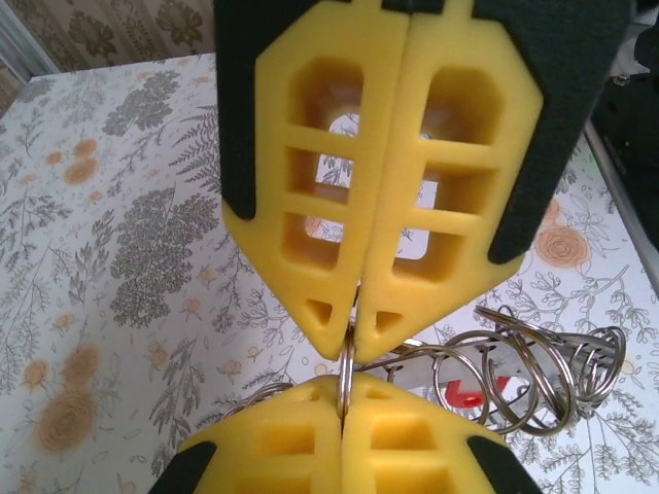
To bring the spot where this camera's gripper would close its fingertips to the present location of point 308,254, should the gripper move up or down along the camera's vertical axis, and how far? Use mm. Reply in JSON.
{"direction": "up", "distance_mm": 33}

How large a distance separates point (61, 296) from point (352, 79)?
0.398 metres

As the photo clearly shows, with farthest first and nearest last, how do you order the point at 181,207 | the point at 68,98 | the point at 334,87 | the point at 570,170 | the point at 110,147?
1. the point at 68,98
2. the point at 110,147
3. the point at 181,207
4. the point at 570,170
5. the point at 334,87

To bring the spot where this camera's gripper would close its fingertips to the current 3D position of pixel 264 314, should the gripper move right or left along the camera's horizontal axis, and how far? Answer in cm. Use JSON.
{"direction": "left", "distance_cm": 5.7}

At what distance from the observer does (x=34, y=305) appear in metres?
0.361

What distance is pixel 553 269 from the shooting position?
305 millimetres

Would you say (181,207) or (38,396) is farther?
(181,207)

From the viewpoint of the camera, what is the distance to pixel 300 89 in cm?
6.1

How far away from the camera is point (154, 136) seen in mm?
472

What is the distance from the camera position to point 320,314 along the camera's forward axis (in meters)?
0.077

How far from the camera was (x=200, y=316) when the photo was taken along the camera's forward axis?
0.329m

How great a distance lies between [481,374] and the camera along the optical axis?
145mm

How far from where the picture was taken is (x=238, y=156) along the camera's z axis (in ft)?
0.207

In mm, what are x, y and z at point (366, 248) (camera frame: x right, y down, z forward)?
(6, 0, 67)

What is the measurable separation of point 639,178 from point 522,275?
13.8cm

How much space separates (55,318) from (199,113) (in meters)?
0.274

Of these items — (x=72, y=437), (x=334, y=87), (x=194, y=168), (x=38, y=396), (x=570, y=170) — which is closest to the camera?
(x=334, y=87)

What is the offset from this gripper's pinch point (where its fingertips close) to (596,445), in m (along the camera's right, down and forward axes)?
(0.157, 0.084, 0.145)

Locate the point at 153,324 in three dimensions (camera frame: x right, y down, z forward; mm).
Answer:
(-148, 64, 331)

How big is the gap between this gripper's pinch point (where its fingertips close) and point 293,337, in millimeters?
218

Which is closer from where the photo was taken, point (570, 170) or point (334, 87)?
point (334, 87)

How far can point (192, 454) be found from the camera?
0.060 metres

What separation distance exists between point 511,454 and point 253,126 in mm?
62

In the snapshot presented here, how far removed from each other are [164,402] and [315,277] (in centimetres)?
27.5

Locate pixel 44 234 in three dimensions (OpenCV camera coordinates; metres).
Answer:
(-0.298, -0.014, 0.410)

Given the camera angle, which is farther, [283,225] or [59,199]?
[59,199]

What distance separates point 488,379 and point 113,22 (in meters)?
0.693
